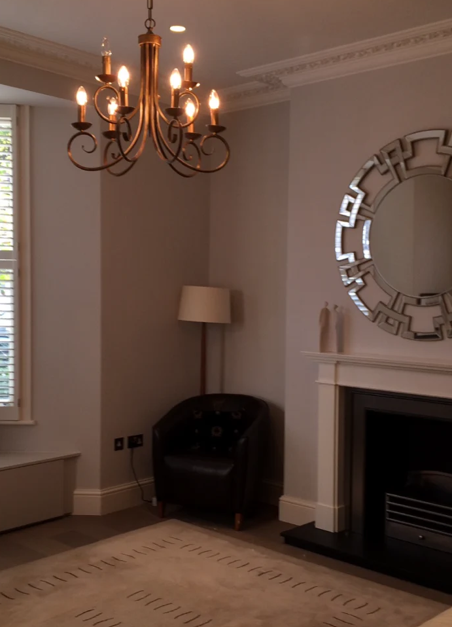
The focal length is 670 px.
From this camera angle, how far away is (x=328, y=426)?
409 cm

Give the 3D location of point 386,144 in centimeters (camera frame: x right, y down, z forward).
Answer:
(93, -99, 394)

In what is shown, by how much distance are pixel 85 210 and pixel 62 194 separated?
188mm

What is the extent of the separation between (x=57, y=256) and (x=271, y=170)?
1.63m

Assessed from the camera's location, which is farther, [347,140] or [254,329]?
[254,329]

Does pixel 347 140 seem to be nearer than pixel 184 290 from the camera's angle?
Yes

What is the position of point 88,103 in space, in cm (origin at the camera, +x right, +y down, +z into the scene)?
(-90, -137, 442)

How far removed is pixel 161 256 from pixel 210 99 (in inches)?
98.4

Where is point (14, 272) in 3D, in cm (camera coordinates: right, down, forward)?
(-140, -27, 447)

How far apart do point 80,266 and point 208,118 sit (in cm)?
161

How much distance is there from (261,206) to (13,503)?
104 inches

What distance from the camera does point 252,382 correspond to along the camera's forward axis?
5.00 m

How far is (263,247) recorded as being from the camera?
4926 mm

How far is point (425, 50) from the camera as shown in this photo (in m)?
3.74

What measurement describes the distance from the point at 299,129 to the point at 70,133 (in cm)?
151

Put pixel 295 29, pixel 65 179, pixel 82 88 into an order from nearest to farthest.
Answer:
pixel 82 88 < pixel 295 29 < pixel 65 179

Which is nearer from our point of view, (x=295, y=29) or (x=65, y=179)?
(x=295, y=29)

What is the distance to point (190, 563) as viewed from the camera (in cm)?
366

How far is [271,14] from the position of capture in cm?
357

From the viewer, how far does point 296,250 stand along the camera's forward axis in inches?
172

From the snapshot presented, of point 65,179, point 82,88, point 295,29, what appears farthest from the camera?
point 65,179

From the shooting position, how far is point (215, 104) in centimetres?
247

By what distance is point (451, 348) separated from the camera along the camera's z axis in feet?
12.0
